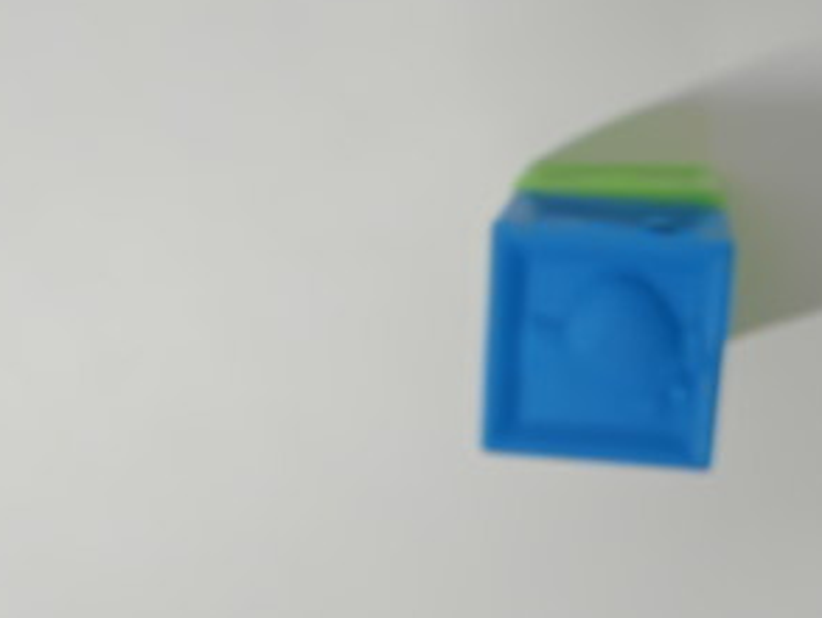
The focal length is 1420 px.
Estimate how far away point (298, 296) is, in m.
0.422
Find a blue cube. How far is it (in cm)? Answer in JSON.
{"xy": [607, 338], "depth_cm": 32.0}
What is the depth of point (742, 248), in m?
0.416
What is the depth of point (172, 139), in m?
0.410
